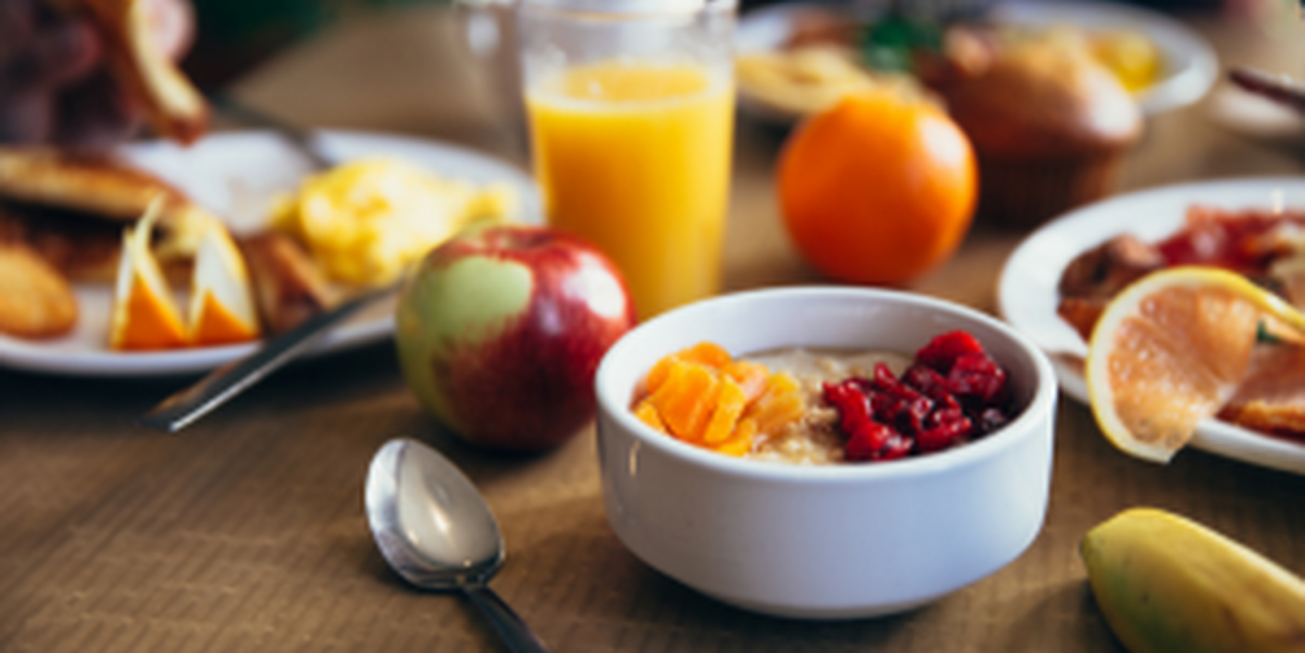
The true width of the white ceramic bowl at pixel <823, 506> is 11.6 cm.
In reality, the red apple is 7.4 cm wide.
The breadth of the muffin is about 8.4 cm.
